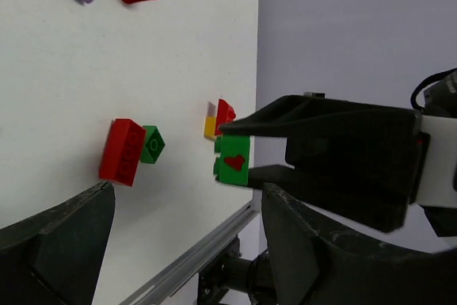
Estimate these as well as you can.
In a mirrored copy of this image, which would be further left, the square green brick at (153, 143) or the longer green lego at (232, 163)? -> the longer green lego
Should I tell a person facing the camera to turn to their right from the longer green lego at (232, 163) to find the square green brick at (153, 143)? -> yes
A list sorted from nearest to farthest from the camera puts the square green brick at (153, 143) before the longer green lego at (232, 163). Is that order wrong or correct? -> wrong
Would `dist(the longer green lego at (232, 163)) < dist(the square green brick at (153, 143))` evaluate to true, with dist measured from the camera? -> yes
